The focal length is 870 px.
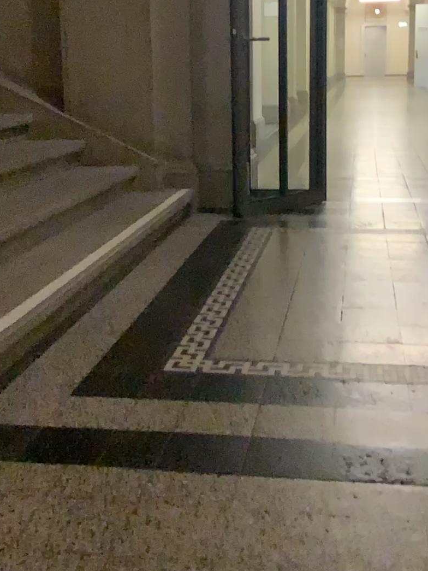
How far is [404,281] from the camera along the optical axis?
140 inches

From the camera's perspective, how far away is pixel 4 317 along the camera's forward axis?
2.66 m

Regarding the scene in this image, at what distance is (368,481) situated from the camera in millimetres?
1945

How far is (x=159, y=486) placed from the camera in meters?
1.95

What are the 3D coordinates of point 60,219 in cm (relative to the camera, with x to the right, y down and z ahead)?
(-70, -30, 399)

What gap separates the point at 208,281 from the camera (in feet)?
11.9

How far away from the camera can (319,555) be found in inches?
65.7

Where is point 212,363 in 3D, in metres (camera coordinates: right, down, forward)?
(0.00, 0.23, 2.69)

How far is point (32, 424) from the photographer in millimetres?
2229

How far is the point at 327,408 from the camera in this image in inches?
92.1

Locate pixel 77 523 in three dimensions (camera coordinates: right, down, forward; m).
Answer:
(-0.27, 0.47, 1.81)

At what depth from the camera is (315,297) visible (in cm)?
336
